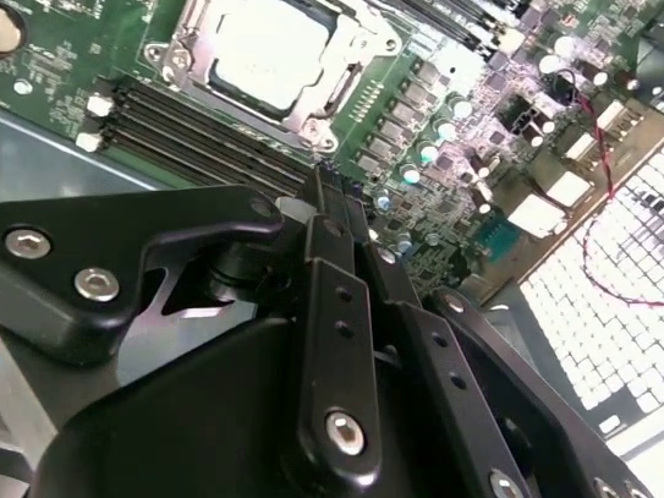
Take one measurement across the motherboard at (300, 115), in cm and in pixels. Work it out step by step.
True size ≈ 30.1 cm
Endpoints: (18, 115), (646, 115)
Apparent size = 646 − 18 = 628 px
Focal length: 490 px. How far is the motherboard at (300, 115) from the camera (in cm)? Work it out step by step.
Depth = focal length × true size / apparent size = 490 × 30.1 / 628 = 23.5 cm
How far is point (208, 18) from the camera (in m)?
0.21
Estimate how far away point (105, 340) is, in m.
0.07
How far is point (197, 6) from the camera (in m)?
0.21
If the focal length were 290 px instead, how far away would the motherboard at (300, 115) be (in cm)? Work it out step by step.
Depth = focal length × true size / apparent size = 290 × 30.1 / 628 = 13.9 cm
